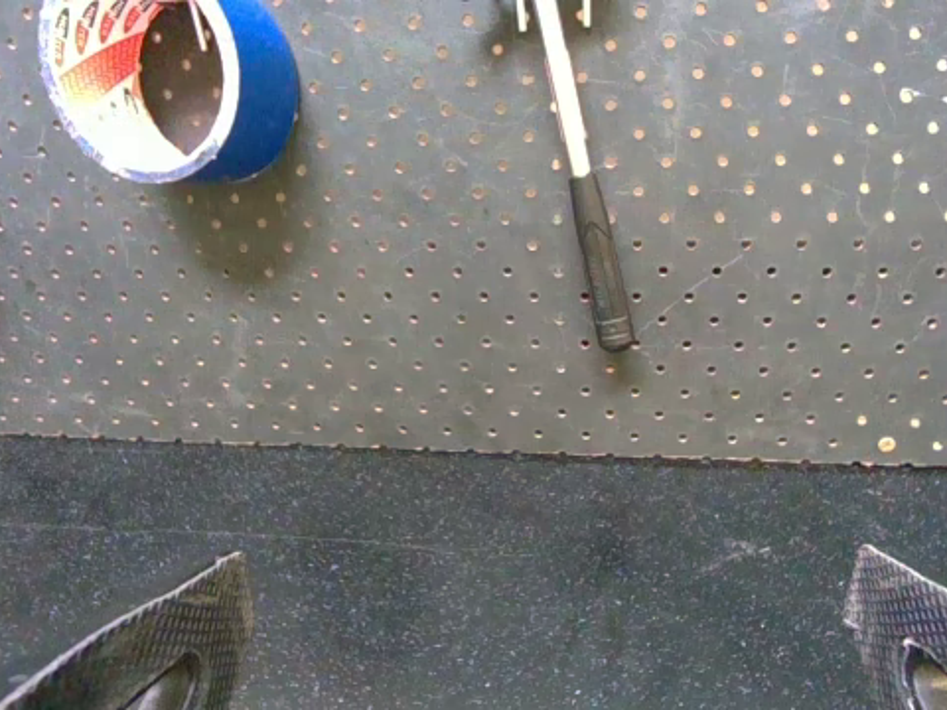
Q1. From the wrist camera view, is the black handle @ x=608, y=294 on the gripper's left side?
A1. No

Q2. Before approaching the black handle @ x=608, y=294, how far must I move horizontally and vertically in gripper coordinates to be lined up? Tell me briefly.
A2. Move the gripper 2.3 cm right and 4.5 cm down.

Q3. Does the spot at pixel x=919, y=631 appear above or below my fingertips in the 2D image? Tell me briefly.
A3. In the 2D image, the spot at pixel x=919, y=631 is below the fingertips.

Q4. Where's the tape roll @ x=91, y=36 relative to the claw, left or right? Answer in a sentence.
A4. Relative to the end effector, the tape roll @ x=91, y=36 falls on the left.

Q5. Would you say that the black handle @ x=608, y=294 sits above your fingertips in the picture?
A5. Yes.

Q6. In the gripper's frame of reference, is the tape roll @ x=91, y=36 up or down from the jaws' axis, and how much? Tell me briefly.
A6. It's 6.6 cm up in the gripper's frame.

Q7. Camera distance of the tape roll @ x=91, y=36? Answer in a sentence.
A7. The tape roll @ x=91, y=36 appears at a camera distance of 28.2 cm.

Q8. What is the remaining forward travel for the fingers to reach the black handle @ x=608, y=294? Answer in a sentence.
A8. Along the gripper's pointing direction, the black handle @ x=608, y=294 lies ahead of the fingertips by 21.4 cm.

